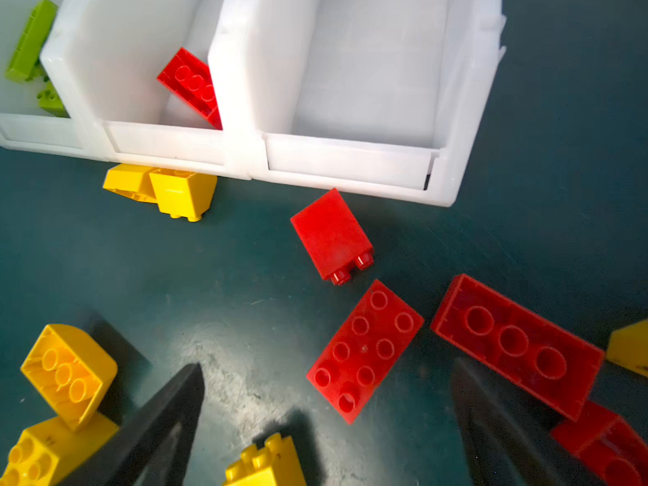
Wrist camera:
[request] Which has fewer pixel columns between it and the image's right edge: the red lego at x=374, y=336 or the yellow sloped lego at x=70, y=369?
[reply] the red lego
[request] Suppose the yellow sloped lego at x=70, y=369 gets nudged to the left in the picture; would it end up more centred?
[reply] no
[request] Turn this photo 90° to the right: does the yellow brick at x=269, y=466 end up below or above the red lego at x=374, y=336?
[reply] above
